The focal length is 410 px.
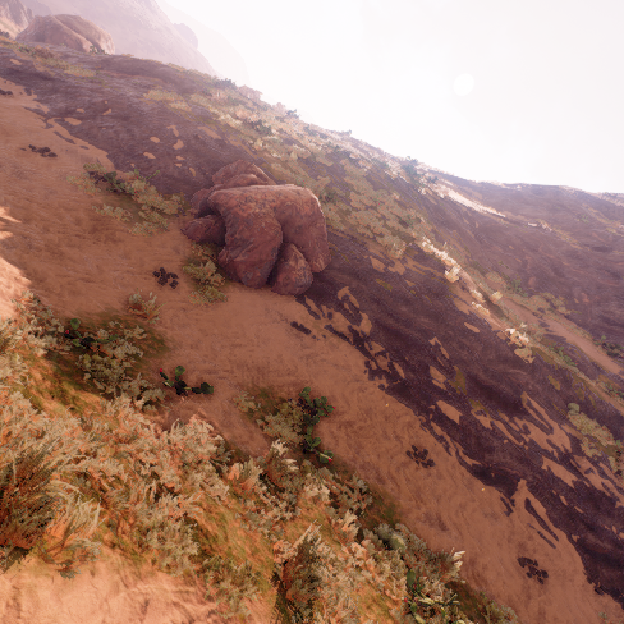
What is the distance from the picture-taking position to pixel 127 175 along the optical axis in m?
12.4

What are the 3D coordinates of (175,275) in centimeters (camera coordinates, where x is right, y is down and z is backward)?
(-320, -85, -948)

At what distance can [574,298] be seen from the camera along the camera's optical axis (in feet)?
72.4

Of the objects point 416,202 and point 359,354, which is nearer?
point 359,354

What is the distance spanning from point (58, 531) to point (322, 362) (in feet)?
23.5

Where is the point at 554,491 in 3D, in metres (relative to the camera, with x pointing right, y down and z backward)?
(5.73, 4.27, -9.86)

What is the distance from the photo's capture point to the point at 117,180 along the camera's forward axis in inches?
460

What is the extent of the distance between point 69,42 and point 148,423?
35.6 meters

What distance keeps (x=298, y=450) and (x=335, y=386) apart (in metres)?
2.67

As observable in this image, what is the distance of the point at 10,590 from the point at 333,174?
19218 millimetres

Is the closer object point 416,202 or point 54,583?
point 54,583

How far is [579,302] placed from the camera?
2179 centimetres

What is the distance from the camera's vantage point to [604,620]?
7727mm

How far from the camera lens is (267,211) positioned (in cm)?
1129

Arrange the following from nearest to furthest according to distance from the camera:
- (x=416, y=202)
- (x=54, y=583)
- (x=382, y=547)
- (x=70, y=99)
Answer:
1. (x=54, y=583)
2. (x=382, y=547)
3. (x=70, y=99)
4. (x=416, y=202)

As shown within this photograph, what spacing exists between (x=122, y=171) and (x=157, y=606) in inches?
495

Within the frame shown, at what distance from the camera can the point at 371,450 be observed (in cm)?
807

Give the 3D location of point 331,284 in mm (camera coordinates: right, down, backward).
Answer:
(579, -830, -12466)

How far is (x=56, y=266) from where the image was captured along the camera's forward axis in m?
7.13

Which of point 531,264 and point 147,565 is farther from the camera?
point 531,264

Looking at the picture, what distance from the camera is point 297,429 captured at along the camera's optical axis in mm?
7217

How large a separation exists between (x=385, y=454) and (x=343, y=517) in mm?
2546

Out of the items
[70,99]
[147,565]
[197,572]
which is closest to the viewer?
[147,565]
